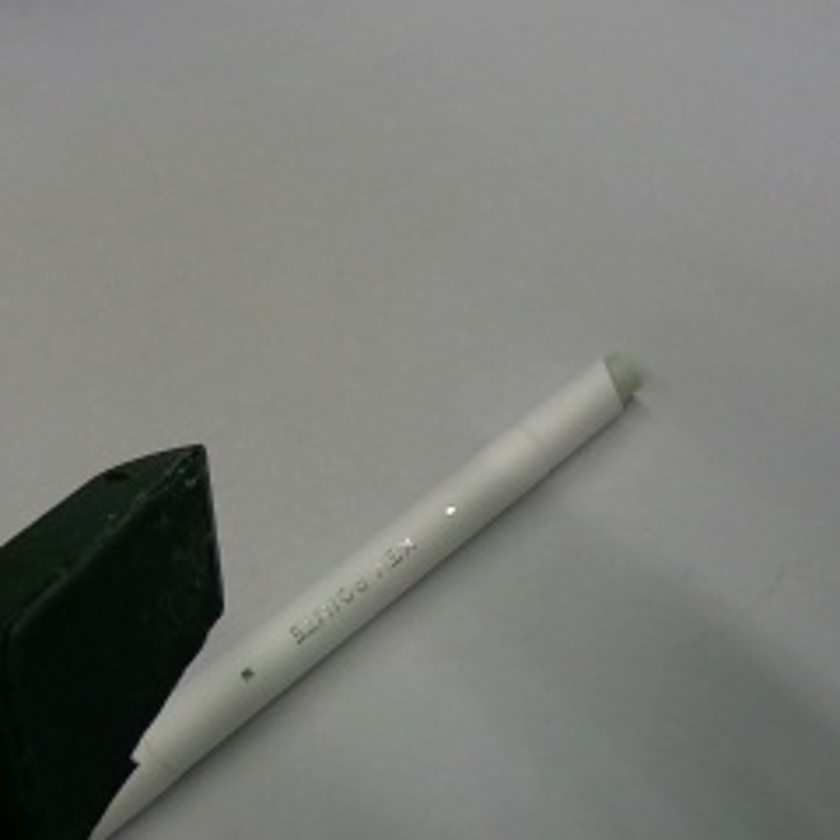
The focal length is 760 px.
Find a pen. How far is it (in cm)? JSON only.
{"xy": [208, 708], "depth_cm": 14.7}
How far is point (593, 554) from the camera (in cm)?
15.4
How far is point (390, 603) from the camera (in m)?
0.15
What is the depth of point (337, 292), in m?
0.20
